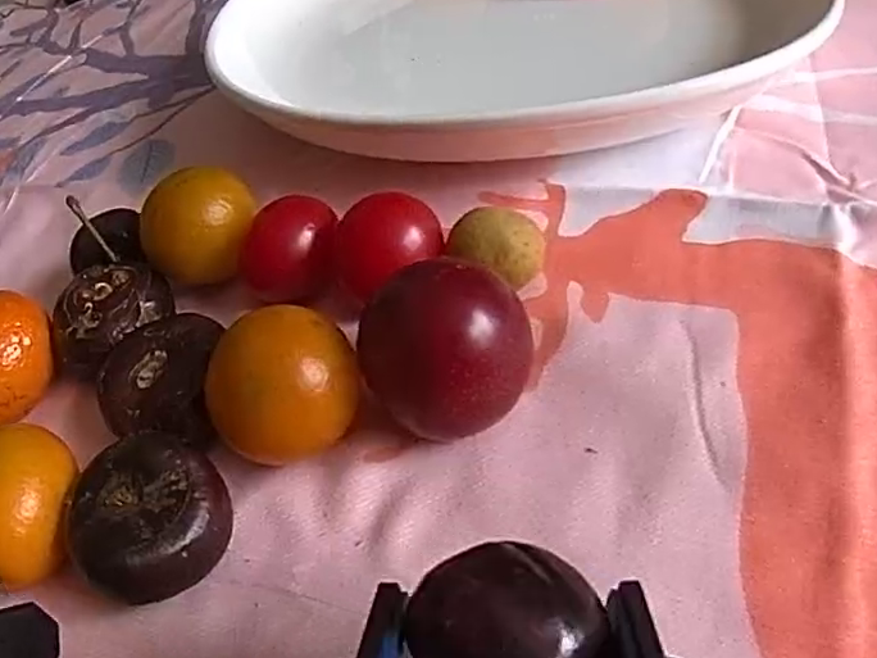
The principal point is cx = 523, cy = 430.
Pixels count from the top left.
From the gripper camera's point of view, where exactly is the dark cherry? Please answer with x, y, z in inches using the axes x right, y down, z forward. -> [0.0, 1.2, 3.9]
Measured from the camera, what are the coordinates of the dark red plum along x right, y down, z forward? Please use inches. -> [-0.6, -0.5, 6.4]
